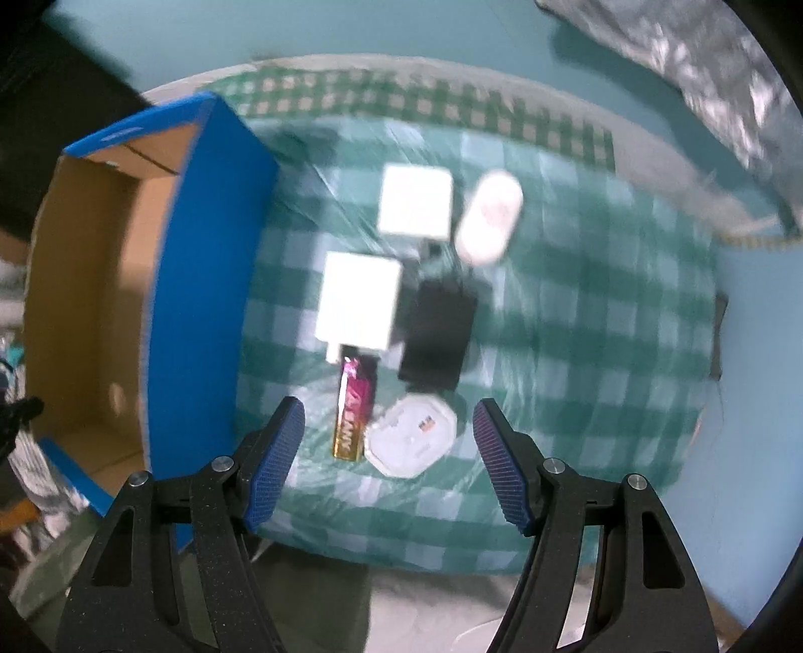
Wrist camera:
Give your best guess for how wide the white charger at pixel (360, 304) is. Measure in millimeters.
~51 mm
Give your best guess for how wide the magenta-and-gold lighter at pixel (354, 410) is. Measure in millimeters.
~26 mm
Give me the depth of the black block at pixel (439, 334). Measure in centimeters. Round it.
~18 cm
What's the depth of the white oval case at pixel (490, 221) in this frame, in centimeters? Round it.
~19 cm
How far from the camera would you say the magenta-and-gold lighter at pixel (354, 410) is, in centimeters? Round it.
~22 cm
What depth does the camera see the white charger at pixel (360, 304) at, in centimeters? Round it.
~20 cm
